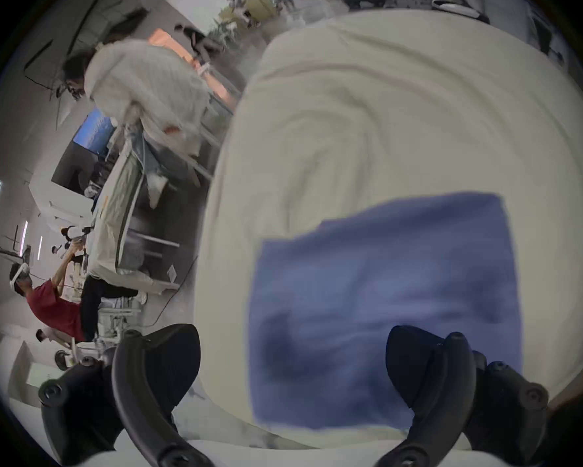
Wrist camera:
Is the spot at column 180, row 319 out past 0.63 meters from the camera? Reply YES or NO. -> YES
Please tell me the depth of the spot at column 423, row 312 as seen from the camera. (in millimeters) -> approx. 113 millimeters
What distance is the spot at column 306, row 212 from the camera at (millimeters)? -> approx. 201 millimeters
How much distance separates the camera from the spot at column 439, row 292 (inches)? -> approx. 4.3 inches
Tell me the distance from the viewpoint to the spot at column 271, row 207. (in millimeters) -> approx. 229 millimeters
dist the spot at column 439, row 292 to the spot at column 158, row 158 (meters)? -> approx. 1.151 meters
